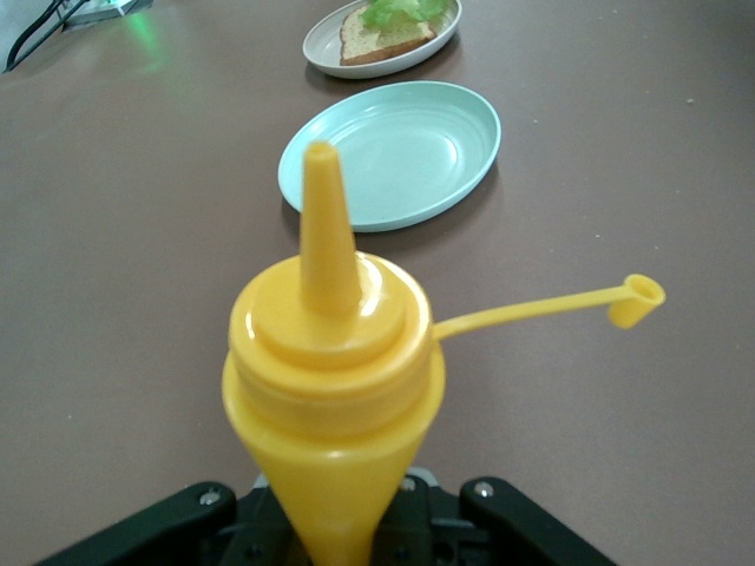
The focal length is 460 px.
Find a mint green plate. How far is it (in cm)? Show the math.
Location: (418, 144)
Endpoints: (283, 193), (499, 121)
Size in pixels = √((499 − 283)² + (193 − 121)²) = 228 px
Real size ≈ 19.4 cm
Distance = focal length × real size / size in pixels = 460 × 19.4 / 228 = 39.1 cm
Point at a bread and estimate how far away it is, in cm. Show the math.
Location: (366, 46)
Endpoints: (341, 39), (427, 24)
Size in pixels = √((427 − 341)² + (39 − 24)²) = 87 px
Real size ≈ 10.8 cm
Distance = focal length × real size / size in pixels = 460 × 10.8 / 87 = 57.1 cm
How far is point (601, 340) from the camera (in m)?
0.27
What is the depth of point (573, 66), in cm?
45.2
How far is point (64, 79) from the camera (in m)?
0.78
